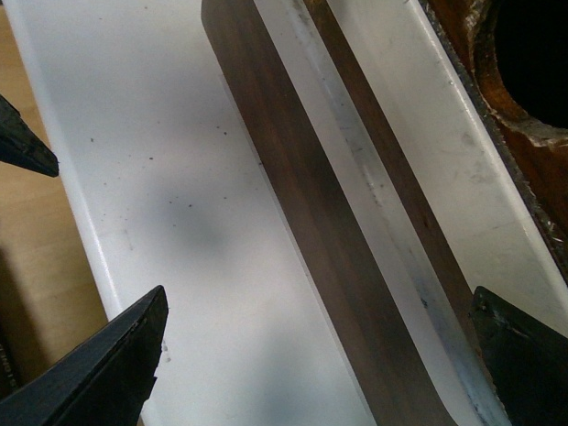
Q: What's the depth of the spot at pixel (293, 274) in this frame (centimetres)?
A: It's about 24 centimetres away.
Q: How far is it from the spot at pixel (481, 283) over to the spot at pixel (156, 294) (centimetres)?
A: They're about 9 centimetres apart.
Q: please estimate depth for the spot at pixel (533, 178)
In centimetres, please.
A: The spot at pixel (533, 178) sits about 9 centimetres away.
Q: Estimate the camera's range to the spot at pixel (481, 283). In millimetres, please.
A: Roughly 107 millimetres.
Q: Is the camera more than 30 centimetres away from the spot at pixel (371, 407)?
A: no
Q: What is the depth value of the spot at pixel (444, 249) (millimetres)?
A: Roughly 117 millimetres.
